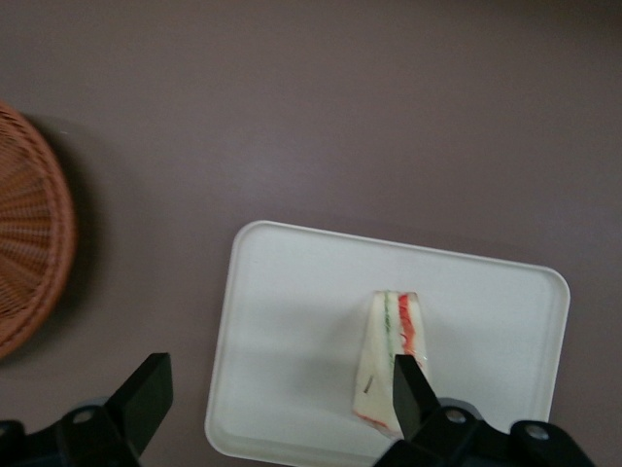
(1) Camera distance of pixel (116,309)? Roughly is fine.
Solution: 421 millimetres
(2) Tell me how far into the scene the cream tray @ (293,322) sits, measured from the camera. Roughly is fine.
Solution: 421 millimetres
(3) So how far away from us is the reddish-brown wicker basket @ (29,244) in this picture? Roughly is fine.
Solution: 406 millimetres
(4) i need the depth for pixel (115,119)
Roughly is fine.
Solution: 419 millimetres
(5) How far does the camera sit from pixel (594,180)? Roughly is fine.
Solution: 421 millimetres
